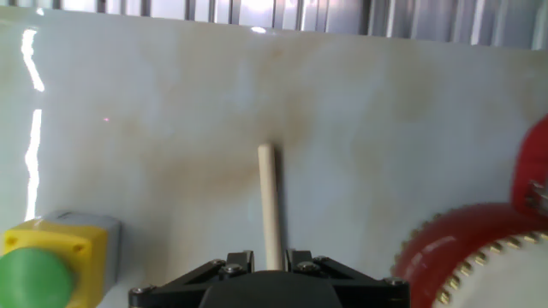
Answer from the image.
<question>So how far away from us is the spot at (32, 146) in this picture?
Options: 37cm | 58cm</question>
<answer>37cm</answer>
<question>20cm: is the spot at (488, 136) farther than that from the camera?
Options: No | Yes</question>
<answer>Yes</answer>
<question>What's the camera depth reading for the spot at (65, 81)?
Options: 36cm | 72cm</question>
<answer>36cm</answer>
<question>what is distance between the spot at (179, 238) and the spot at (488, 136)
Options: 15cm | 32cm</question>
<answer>32cm</answer>
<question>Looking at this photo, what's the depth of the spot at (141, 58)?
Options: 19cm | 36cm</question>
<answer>36cm</answer>
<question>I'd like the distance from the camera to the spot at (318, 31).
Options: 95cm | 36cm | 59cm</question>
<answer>36cm</answer>
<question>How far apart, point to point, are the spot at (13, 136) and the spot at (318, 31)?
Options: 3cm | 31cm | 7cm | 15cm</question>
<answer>31cm</answer>
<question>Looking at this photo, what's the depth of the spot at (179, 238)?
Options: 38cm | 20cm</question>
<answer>38cm</answer>
